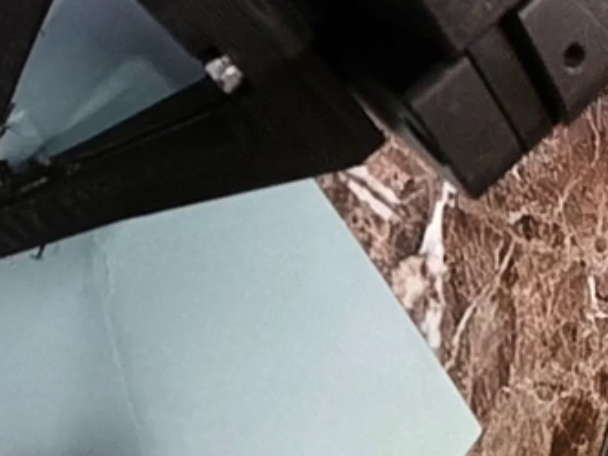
1. What is the depth value of the point at [431, 126]?
A) 1.4 cm
B) 14.1 cm
C) 6.5 cm
D) 3.0 cm
C
2. What is the depth value of the point at [519, 192]?
A) 9.0 cm
B) 4.1 cm
C) 1.9 cm
D) 19.6 cm
D
3. What is the depth value of the point at [413, 188]?
A) 17.4 cm
B) 35.7 cm
A
4. What is the depth value of the point at [271, 166]?
A) 9.4 cm
B) 2.3 cm
C) 4.6 cm
A
5. What is the depth value of the point at [552, 39]?
A) 6.1 cm
B) 11.1 cm
A
6. What is the depth value of the point at [125, 152]?
A) 7.0 cm
B) 9.8 cm
B
